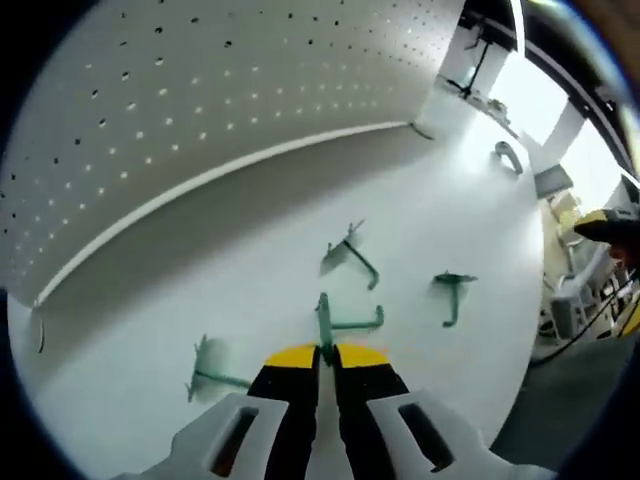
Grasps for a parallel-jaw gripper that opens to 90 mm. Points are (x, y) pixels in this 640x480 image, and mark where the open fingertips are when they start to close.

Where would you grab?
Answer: [[451, 268], [455, 295]]

